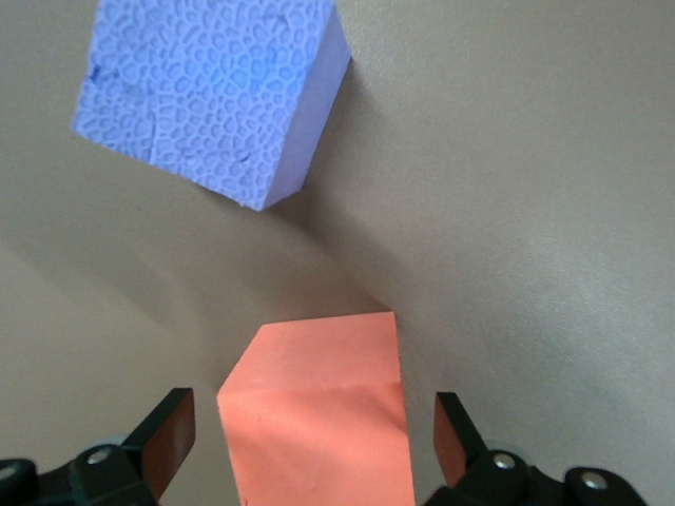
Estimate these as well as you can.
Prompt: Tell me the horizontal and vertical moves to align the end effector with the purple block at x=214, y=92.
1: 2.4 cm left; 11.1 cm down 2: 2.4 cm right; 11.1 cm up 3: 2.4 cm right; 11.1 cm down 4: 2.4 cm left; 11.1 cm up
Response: 4: 2.4 cm left; 11.1 cm up

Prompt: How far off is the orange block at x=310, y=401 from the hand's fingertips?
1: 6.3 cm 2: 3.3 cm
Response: 2: 3.3 cm

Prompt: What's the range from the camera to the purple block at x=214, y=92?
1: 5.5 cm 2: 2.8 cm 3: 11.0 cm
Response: 3: 11.0 cm

